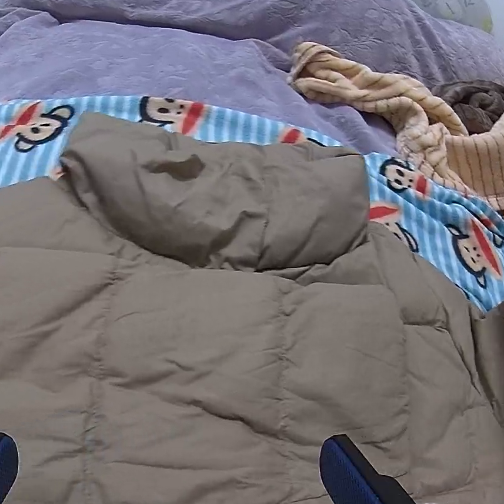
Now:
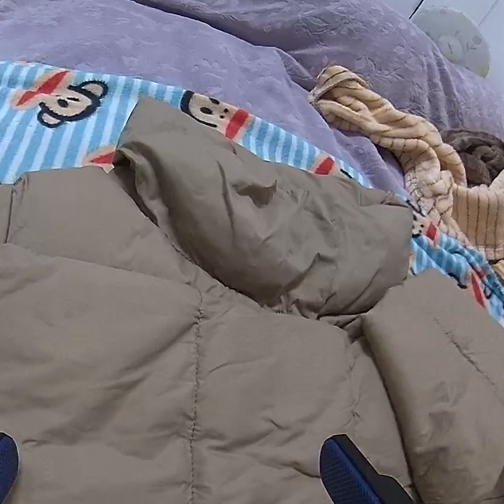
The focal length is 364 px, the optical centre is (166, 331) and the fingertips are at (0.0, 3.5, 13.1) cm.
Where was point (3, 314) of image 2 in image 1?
out of view
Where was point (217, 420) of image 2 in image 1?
[118, 361]
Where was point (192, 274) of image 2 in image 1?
[116, 246]
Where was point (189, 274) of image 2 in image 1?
[113, 246]
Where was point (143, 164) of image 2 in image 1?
[74, 166]
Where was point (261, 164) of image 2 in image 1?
[200, 146]
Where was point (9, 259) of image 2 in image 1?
out of view
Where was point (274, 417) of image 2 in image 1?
[176, 358]
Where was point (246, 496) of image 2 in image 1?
[141, 427]
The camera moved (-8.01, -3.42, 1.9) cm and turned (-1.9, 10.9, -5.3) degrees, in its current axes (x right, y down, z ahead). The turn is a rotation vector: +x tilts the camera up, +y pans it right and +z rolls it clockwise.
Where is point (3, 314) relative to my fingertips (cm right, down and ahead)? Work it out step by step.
Match in image 1: out of view, so can't triangulate
Estimated depth ≈ 13.9 cm
Right of the camera ≈ -6.7 cm
Down from the camera ≈ -0.7 cm
Offset = (right, down, depth) − fingertips = (-6.7, -0.7, 13.9) − (0.0, 3.5, 13.1) = (-6.7, -4.2, 0.8) cm
Between the fingers? no
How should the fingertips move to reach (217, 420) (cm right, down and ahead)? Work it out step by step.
Match in image 1: (118, 361)
Lens distortion: small
With the camera's turn undone = (118, 361) rotated by (1.9, -10.9, 5.3) degrees = (43, 342)
Disparity in x = 43 − 217 = -174 px
Pixels from centre = 43 − 166 = -123 px
Depth = (focal length × move right − pixels from centre × move ahead) ÷ disparity = (364 × (-8.01) − (-123) × 1.9) ÷ (-174) = (-2915.64 − (-233.7)) ÷ (-174) = -2681.94 ÷ (-174) = 15.4 cm
Right of the camera ≈ 2.3 cm
Down from the camera ≈ 3.9 cm
Offset = (right, down, depth) − fingertips = (2.3, 3.9, 15.4) − (0.0, 3.5, 13.1) = (2.3, 0.4, 2.3) cm
Between the fingers? no
